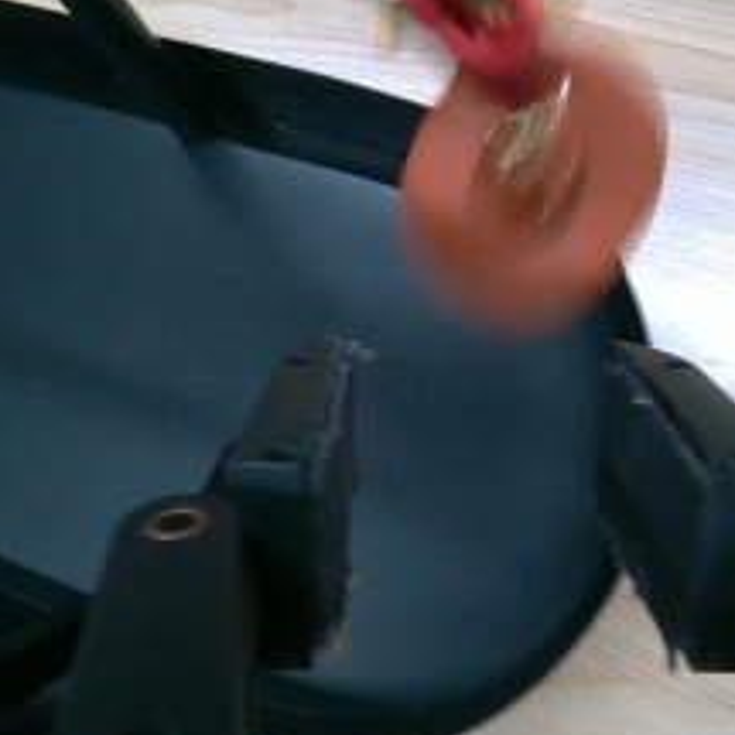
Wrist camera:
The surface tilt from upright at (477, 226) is 70°.
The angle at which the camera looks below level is 75°.
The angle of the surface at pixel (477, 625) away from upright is 89°.
